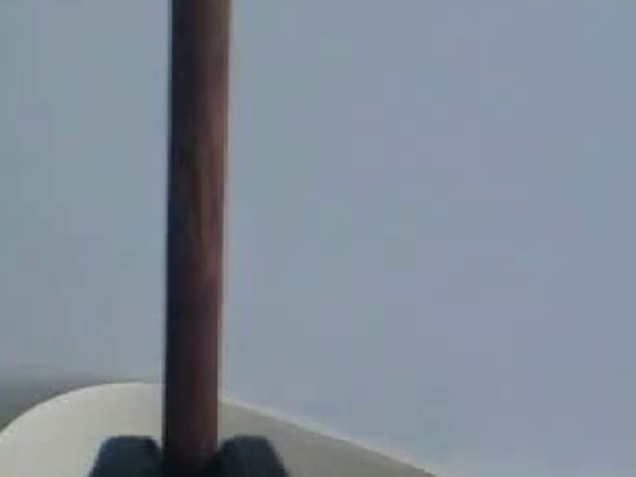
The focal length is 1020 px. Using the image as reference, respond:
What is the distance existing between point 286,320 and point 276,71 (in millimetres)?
84

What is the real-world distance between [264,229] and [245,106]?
1.60 inches

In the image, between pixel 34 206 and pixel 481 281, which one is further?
pixel 34 206

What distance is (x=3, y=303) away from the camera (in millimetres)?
379

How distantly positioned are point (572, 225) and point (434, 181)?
3.9 centimetres

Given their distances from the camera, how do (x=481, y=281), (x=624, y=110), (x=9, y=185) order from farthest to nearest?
(x=9, y=185), (x=481, y=281), (x=624, y=110)

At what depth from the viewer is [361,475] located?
0.348 metres

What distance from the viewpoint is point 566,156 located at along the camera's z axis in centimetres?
28.6

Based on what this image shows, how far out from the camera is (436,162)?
29.8 cm

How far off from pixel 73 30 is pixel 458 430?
177 mm

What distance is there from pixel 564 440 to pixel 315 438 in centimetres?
7.9

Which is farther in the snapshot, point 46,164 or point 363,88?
point 46,164

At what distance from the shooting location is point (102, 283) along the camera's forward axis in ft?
1.176

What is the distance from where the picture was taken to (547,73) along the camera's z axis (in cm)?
27.8

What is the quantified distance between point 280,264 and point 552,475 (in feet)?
0.344

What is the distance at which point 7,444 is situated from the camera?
0.332 metres

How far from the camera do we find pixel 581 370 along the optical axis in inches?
12.23

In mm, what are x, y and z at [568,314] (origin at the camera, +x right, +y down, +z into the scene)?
(70, 21, 304)

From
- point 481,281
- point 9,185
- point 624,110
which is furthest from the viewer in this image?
point 9,185

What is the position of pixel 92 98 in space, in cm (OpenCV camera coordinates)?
(-7.3, -4.6, 32.7)

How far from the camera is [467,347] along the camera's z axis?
0.320 metres

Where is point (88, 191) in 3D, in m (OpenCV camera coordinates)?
(-0.079, -0.016, 0.344)

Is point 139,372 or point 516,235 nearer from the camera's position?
point 516,235
